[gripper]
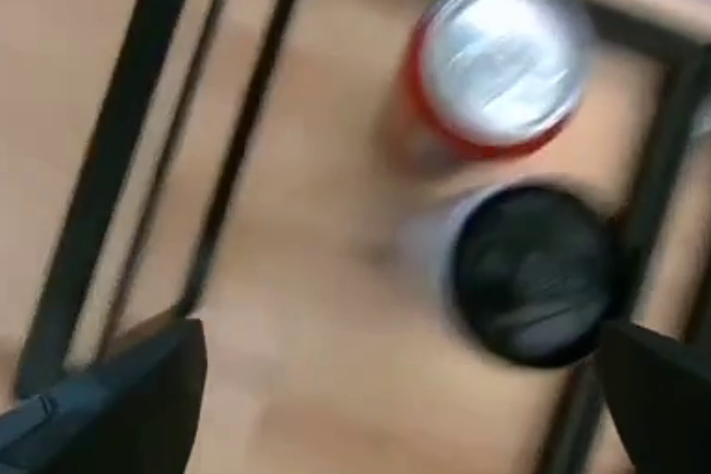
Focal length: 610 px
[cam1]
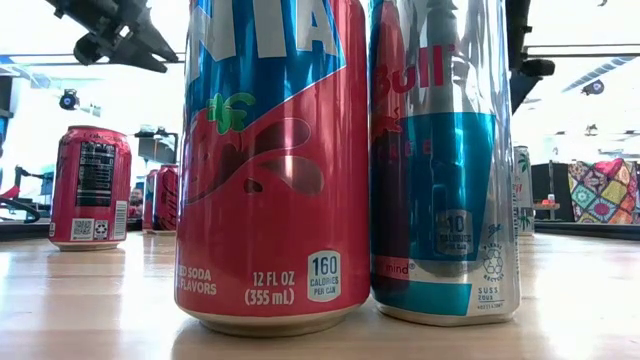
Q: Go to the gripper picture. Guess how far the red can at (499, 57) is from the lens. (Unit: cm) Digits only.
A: 20.2
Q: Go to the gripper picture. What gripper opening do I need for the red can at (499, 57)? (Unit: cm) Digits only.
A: 6.2
